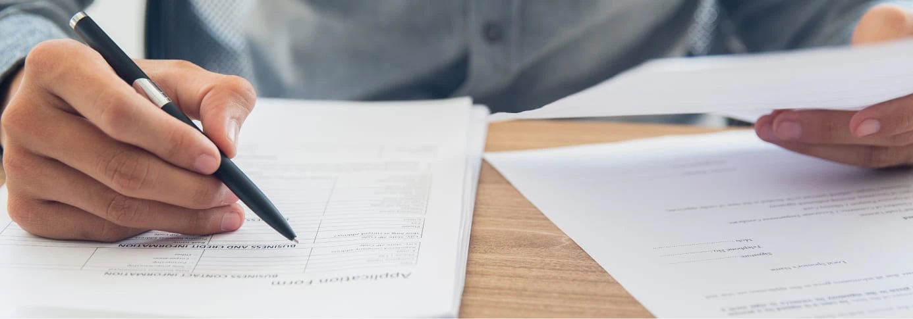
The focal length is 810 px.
A ruler laid along the pen at pixel (172, 109) would read about 13.2 cm.
In this image, the depth of the pen at pixel (172, 109) is roughly 33.3 cm.
